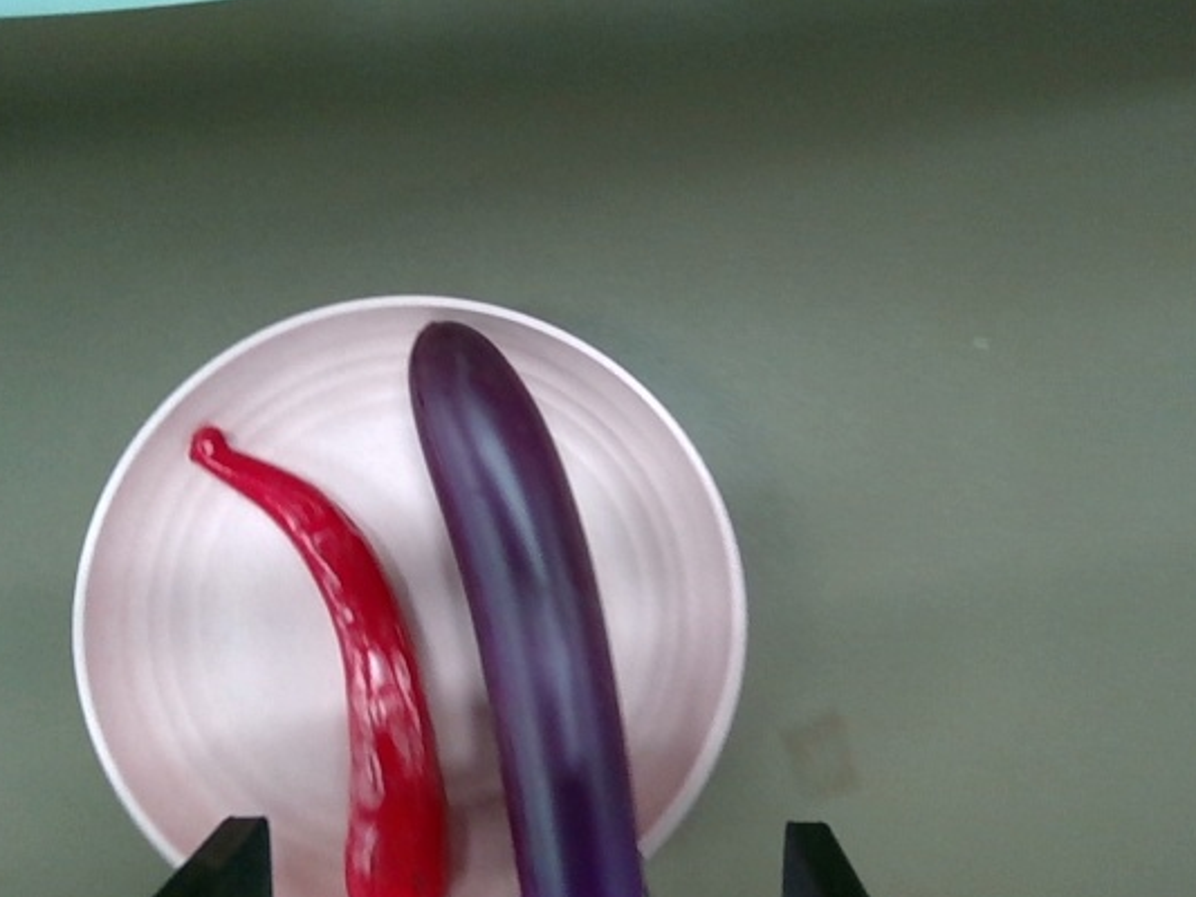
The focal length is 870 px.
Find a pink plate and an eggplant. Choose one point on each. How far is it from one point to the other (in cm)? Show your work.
Pink plate: at (207, 655), depth: about 27.2 cm
Eggplant: at (492, 456), depth: about 23.3 cm
Gap in the image plane: about 11.2 cm
Depth gap = 27.2 - 23.3 = 3.9 cm
Distance = sqrt(gap in the image plane^2 + depth gap^2) = sqrt(11.2^2 + 3.9^2) = 11.9 cm
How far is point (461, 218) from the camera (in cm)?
28.8
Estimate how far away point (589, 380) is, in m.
0.272
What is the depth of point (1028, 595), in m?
0.314
